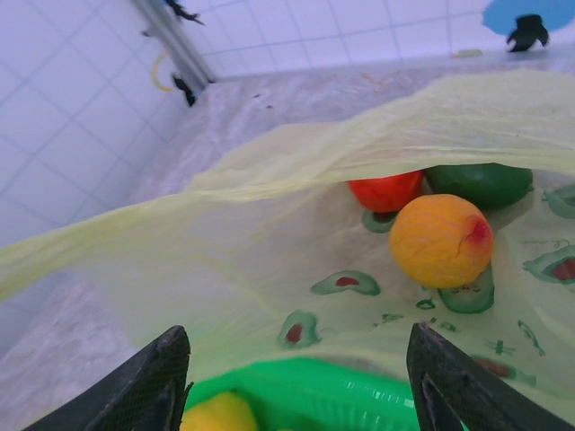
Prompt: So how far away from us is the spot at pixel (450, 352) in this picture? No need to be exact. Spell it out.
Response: seven centimetres

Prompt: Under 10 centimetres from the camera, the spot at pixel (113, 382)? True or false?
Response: true

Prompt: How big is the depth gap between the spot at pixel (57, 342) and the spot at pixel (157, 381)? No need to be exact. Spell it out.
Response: thirty-nine centimetres

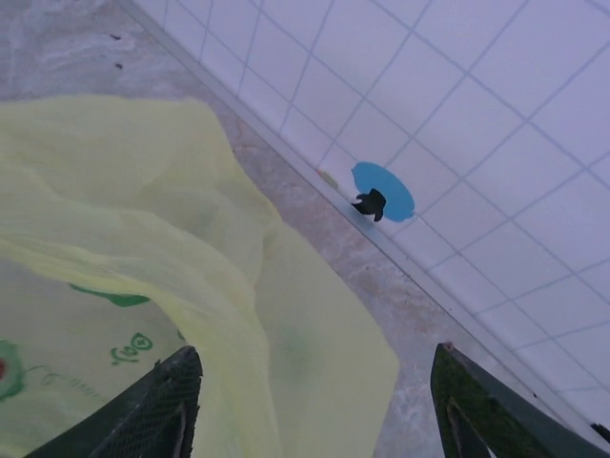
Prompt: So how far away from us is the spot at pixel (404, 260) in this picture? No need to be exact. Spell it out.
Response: forty-six centimetres

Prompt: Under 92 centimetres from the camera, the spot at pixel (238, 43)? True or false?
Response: true

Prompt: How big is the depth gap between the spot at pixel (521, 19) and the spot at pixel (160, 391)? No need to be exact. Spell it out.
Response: twenty centimetres

